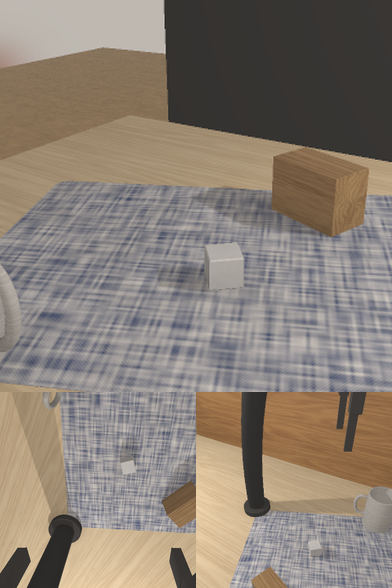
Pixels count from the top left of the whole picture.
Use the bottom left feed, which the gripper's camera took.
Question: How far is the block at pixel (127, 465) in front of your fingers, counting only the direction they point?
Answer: Estimated 28.7 centimetres.

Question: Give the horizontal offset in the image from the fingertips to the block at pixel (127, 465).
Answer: Around 3.4 centimetres right.

